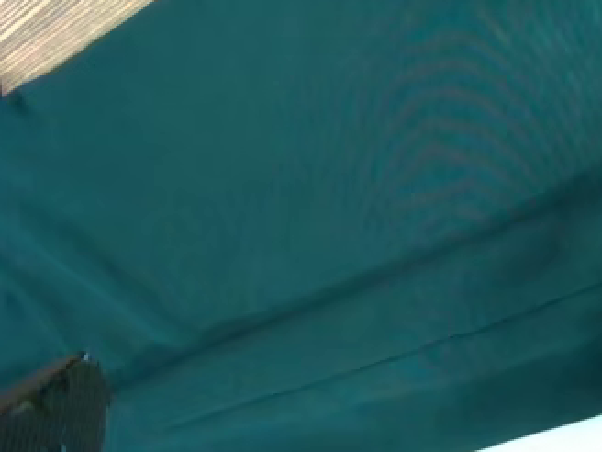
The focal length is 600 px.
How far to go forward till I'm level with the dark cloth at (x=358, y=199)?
Approx. 210 mm.
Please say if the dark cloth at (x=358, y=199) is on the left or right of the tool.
Left.
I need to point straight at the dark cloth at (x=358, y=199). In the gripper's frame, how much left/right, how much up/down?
15 mm to the left; 75 mm down.
